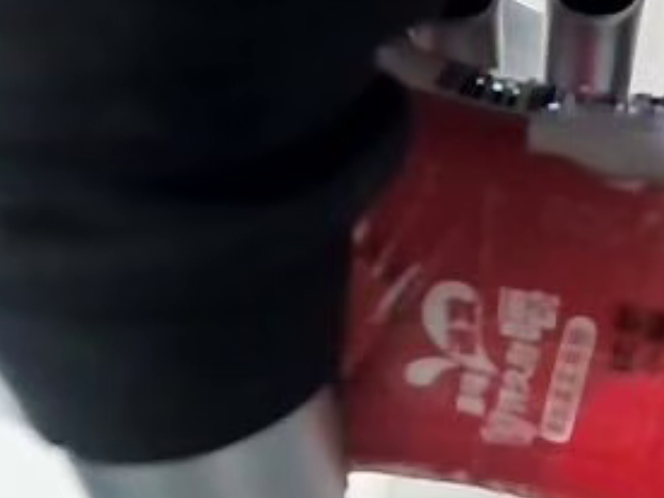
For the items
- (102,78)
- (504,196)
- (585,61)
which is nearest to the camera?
(102,78)

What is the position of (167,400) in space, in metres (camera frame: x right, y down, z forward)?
(-0.014, 0.014, 0.068)

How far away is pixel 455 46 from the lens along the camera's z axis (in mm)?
130

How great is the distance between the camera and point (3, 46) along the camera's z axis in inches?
1.99

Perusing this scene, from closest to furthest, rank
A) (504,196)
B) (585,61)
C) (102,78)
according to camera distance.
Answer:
1. (102,78)
2. (504,196)
3. (585,61)

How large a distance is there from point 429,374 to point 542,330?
0.015 metres

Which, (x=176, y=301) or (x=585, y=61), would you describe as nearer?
(x=176, y=301)

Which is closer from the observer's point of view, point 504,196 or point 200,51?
point 200,51

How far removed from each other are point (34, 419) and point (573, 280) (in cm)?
5.9

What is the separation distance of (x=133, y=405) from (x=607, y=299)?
5.4 cm

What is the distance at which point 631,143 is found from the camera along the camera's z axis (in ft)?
0.288

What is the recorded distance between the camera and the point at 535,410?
87 millimetres

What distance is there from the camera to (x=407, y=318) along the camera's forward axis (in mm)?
88

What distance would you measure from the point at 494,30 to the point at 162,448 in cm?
9.8

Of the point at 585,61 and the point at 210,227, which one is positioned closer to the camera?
the point at 210,227

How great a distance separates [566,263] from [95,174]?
54mm

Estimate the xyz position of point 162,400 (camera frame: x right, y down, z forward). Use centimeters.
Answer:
(-1.5, 1.4, 6.8)

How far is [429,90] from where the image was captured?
96 millimetres

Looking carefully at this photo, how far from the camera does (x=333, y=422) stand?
0.263 feet

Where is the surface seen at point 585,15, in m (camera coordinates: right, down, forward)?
(0.047, -0.044, 0.131)

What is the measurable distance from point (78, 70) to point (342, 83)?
0.019m

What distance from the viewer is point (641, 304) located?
84 millimetres

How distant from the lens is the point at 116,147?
0.055 m
